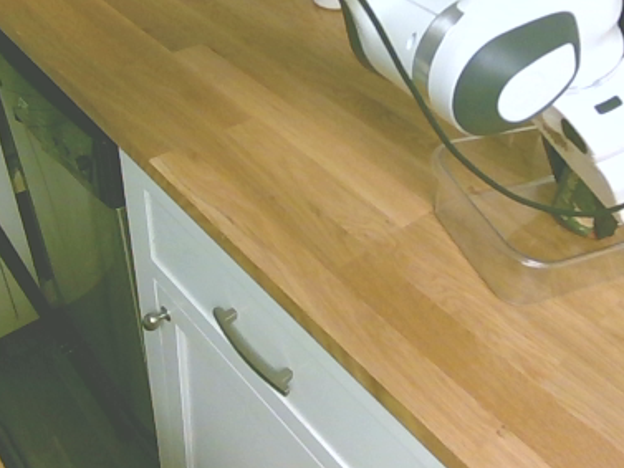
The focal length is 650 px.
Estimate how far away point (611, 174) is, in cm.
51.1
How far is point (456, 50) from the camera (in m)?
0.444
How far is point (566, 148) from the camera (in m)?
0.604
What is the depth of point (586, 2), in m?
0.453
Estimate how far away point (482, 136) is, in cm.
47.0
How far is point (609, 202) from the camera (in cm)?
55.8
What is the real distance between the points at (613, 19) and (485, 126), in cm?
12.7
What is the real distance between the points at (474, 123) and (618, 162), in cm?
14.0
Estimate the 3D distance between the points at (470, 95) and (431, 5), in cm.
8.3
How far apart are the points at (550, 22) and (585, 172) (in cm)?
19.5
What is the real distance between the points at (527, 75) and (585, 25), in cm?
6.7
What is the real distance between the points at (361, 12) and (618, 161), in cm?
23.3
